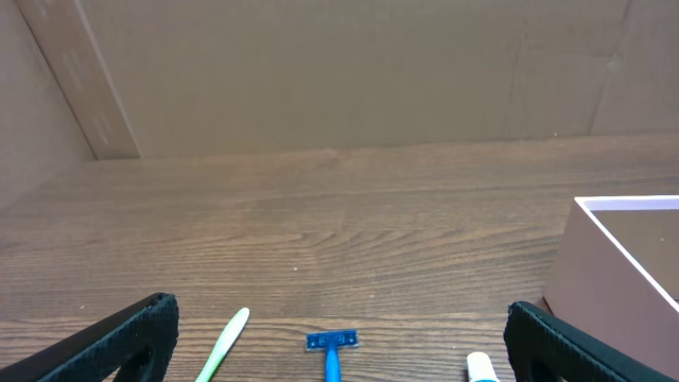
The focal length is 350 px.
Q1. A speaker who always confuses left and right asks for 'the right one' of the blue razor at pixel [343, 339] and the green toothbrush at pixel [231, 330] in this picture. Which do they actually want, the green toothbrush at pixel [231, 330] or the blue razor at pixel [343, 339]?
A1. the green toothbrush

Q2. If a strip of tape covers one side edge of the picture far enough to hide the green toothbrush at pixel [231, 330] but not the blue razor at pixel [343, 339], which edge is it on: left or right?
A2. left

